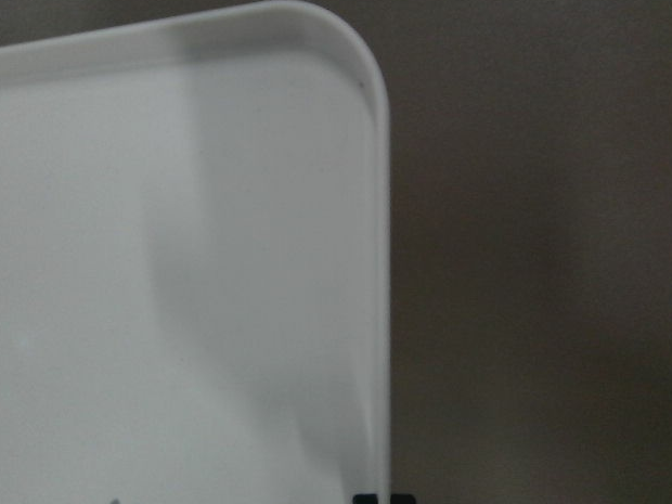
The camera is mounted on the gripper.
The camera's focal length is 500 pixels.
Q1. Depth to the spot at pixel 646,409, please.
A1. The depth is 22.7 centimeters.

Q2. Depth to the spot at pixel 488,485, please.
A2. The depth is 25.5 centimeters.

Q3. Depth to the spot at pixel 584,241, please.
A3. The depth is 22.7 centimeters.

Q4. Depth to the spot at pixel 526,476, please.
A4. The depth is 24.8 centimeters.

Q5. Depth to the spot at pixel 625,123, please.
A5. The depth is 21.6 centimeters.

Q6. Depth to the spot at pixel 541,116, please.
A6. The depth is 22.6 centimeters.

